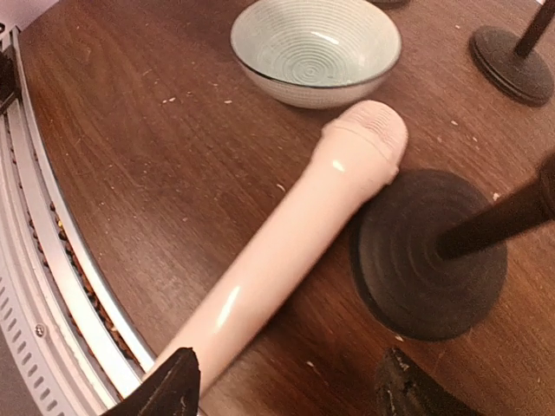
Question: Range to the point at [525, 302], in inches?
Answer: 5.9 in.

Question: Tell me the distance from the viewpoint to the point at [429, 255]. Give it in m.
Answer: 0.150 m.

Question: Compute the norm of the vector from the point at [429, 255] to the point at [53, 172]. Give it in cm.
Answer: 30.3 cm.

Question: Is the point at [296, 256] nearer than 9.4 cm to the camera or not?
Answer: Nope.

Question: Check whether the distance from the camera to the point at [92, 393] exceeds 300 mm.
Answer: Nope.

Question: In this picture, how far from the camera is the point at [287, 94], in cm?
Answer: 16.0 cm.

